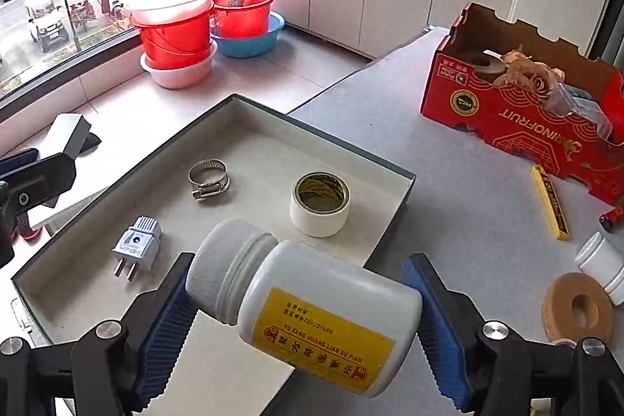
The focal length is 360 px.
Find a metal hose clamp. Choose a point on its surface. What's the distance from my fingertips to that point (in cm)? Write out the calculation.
Where the fingertips would meet: pixel (306, 264), depth ≈ 12.9 cm
Metal hose clamp: pixel (209, 178), depth ≈ 31.9 cm
Forward = object depth - fingertip depth = 31.9 - 12.9 = 19.0 cm
Right of the fingertips ≈ -8.6 cm
Down from the fingertips ≈ -2.5 cm
Total distance = sqrt(forward^2 + right^2 + down^2) = sqrt(19.0^2 + (-8.6)^2 + (-2.5)^2) = 21.0 cm
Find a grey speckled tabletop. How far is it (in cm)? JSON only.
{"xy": [445, 175], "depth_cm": 34.7}
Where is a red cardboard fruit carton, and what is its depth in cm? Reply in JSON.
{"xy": [532, 123], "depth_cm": 33.2}
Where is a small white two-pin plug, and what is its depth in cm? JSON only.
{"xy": [137, 245], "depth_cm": 24.9}
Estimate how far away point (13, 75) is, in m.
1.065
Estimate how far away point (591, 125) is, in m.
0.286
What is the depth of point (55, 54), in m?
1.178
